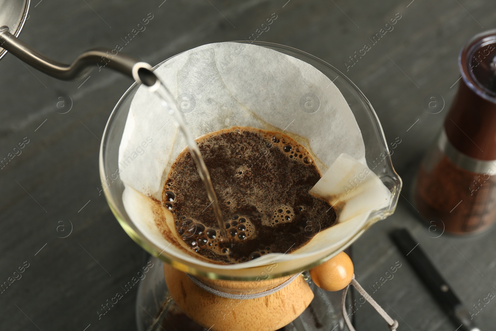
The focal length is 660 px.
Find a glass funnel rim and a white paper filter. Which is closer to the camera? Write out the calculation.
Glass funnel rim: at (257, 269), depth ≈ 27.9 cm
White paper filter: at (258, 106), depth ≈ 35.1 cm
Compare the depths: 27.9 < 35.1
Closer: glass funnel rim
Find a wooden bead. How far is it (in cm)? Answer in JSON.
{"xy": [334, 273], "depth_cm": 33.5}
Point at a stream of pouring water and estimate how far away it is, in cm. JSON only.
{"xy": [193, 151], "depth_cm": 29.2}
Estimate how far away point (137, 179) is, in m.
0.320
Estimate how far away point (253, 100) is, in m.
0.349
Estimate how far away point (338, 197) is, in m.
0.323
